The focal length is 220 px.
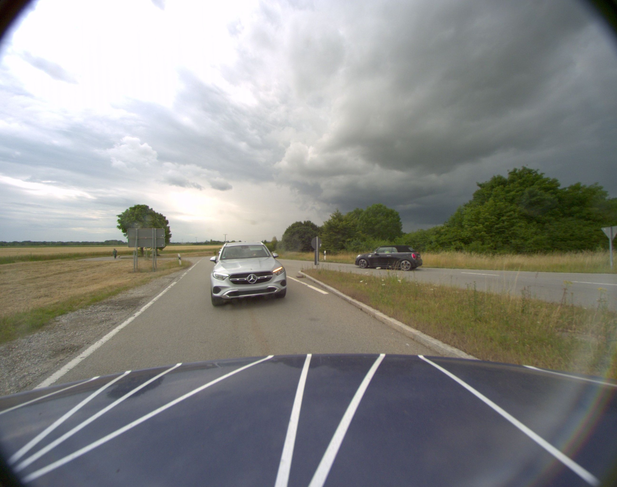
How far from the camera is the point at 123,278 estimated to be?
1231cm

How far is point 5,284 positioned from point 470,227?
1388 inches

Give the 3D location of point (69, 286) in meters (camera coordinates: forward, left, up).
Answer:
(10.29, 11.42, -1.94)

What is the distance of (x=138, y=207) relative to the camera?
3370 centimetres

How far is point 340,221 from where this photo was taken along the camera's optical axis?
101ft

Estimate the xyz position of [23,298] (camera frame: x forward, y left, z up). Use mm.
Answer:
(7863, 10398, -1912)

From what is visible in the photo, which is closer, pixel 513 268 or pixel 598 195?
pixel 513 268

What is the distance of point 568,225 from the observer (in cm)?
2057

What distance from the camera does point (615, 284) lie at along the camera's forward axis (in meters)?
7.77

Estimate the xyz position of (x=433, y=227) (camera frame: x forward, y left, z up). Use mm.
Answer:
(26016, -14886, 2199)

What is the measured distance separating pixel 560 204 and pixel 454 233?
10647 mm

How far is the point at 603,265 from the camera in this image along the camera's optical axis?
12655 mm

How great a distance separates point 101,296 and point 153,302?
10.3 feet

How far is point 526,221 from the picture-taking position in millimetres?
21908

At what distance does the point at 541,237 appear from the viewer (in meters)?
20.1

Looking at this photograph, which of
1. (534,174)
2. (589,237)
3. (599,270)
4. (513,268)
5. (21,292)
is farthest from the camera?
(534,174)

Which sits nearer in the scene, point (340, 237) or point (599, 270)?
point (599, 270)

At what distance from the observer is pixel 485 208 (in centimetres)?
2407

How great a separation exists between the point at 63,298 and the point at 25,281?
731 cm

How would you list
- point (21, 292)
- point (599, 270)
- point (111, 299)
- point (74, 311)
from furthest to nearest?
point (599, 270), point (21, 292), point (111, 299), point (74, 311)

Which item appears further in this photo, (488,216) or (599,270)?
(488,216)

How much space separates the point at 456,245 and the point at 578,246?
9.17m

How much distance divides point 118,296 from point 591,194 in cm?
3786
